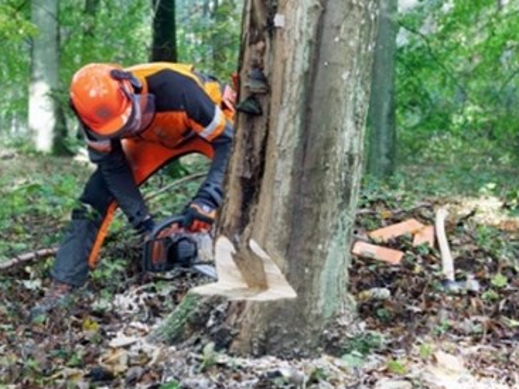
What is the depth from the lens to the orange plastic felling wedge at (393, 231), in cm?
484.0
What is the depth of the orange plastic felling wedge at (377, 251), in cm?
439.1
